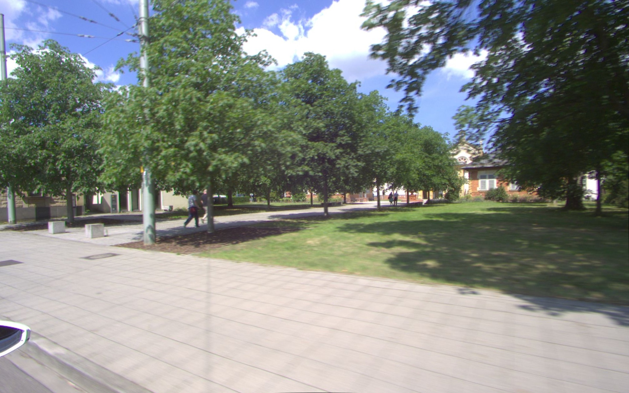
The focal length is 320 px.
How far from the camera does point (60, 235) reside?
519 inches

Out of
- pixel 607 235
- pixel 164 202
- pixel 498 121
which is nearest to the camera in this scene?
pixel 607 235

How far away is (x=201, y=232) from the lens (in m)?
13.4

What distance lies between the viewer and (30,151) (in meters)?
14.8

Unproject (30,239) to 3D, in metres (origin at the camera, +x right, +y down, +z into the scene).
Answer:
(-10.72, 1.33, 12.12)

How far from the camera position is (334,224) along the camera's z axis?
14309mm

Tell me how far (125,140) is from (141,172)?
3.53 ft

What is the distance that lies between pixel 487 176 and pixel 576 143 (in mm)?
38097

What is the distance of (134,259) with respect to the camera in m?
7.49

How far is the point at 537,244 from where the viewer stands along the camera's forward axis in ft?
24.7

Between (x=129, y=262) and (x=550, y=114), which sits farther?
(x=550, y=114)

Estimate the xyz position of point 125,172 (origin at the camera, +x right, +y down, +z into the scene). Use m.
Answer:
(-6.29, -0.95, 10.71)

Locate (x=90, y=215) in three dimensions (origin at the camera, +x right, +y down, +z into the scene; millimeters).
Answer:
(-16437, 876, 23553)

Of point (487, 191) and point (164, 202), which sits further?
point (487, 191)

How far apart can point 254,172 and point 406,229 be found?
569cm

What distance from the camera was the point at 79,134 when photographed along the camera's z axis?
51.6ft

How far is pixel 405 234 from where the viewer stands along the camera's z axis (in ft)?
32.7

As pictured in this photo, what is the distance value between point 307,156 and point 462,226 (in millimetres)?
8282

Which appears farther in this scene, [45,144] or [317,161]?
[45,144]

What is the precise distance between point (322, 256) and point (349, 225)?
654 cm

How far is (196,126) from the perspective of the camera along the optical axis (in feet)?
34.4

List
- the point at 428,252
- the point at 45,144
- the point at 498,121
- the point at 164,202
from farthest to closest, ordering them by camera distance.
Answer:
the point at 164,202 > the point at 45,144 > the point at 498,121 > the point at 428,252

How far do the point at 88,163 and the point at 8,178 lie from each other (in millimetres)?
4309
